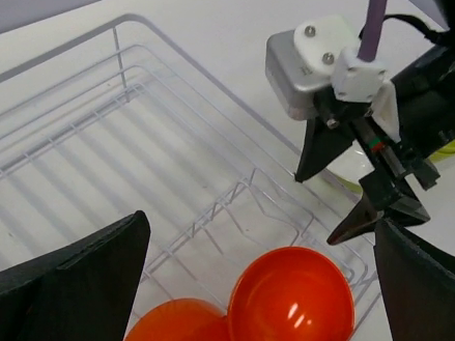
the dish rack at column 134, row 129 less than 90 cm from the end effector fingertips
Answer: yep
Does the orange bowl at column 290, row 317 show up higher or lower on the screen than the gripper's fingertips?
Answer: lower
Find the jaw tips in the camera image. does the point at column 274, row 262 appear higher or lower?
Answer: lower
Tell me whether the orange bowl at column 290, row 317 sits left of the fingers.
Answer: nope
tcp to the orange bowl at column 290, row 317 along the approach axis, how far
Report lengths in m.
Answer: 0.050
